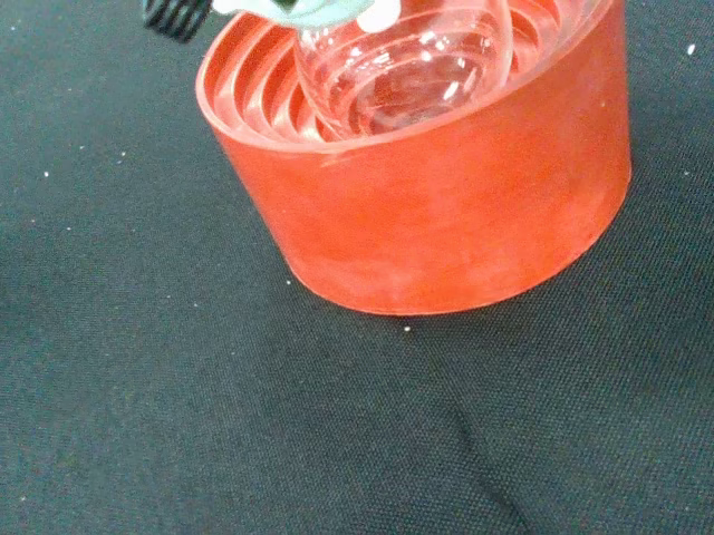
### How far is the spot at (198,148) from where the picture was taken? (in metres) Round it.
0.23 metres

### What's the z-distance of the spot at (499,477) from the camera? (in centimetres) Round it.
13 centimetres

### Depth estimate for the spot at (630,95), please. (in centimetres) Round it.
19 centimetres

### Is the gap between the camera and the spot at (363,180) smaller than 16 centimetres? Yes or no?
yes

